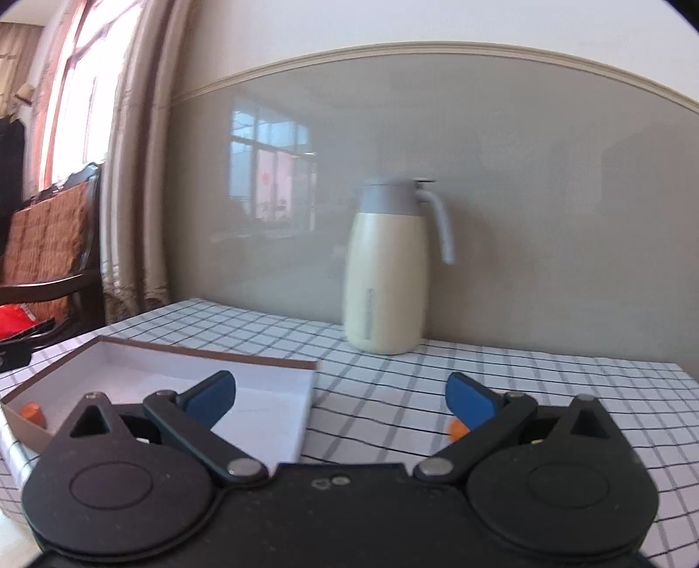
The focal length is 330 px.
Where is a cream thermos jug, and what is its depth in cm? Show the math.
Location: (384, 308)
Opposite edges: (390, 354), (409, 178)
Size in the image = sqrt((409 - 390)^2 + (354 - 178)^2) = 177 px
Physical size ≈ 27.2 cm
Depth = focal length * physical size / size in the image = 330 * 27.2 / 177 = 50.7 cm
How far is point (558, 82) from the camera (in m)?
0.403
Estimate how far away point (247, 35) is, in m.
0.609
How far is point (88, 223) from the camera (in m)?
0.736
